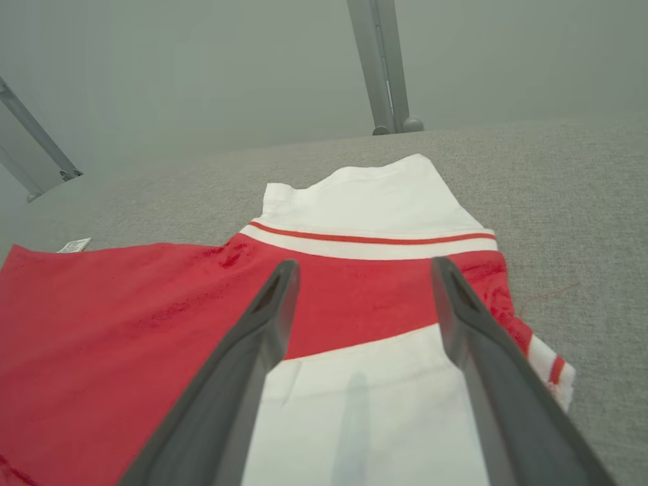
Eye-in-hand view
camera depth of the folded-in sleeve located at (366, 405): 13.5 centimetres.
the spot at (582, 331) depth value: 13.4 centimetres.
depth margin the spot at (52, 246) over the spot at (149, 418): 19.2 centimetres.
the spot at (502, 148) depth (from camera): 25.7 centimetres.
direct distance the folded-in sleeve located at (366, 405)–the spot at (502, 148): 22.6 centimetres.
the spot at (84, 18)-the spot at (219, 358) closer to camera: The spot at (219, 358).
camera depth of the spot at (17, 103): 95.0 centimetres.
